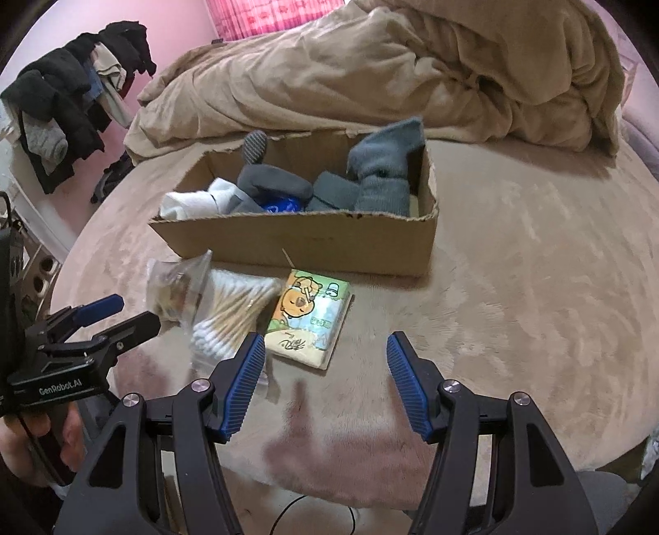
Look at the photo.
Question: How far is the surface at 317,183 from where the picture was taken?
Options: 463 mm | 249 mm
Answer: 249 mm

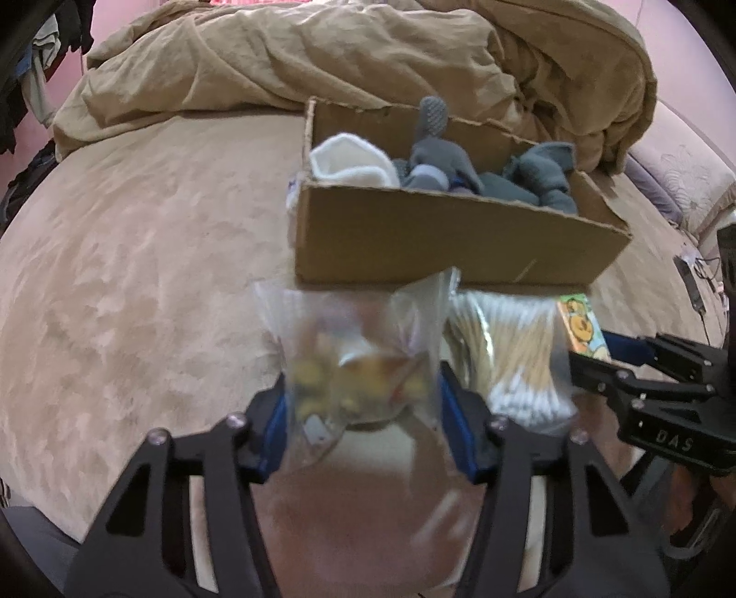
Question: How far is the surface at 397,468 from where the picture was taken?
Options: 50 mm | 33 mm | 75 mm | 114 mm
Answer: 114 mm

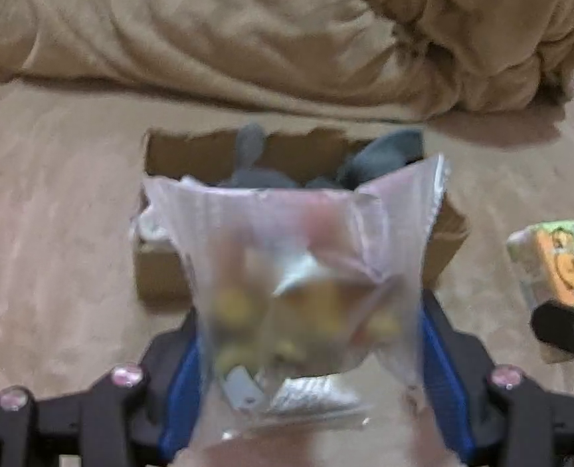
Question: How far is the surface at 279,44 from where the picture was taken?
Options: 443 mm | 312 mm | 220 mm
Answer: 443 mm

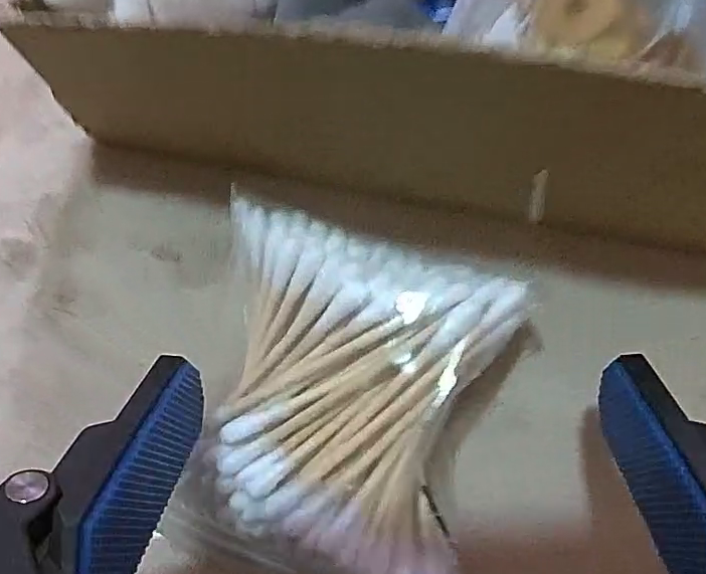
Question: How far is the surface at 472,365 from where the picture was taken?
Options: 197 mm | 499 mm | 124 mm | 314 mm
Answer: 124 mm

